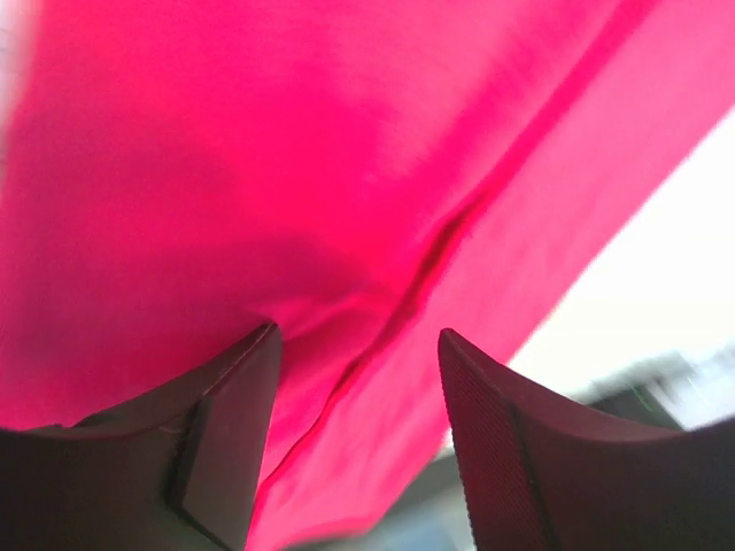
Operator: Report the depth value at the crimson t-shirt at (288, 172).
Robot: Maybe 11.0 centimetres.
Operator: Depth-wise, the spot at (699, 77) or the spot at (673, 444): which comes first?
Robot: I'd say the spot at (673, 444).
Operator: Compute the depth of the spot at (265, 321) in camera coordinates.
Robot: It's about 14.2 centimetres away.
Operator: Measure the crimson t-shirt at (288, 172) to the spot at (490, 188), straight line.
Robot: Around 7.5 centimetres.
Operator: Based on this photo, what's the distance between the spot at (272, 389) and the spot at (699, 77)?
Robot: Estimated: 18.7 centimetres.
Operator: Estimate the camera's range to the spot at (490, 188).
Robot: The spot at (490, 188) sits about 15.3 centimetres away.
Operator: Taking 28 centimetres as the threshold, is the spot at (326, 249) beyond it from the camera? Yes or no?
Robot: no
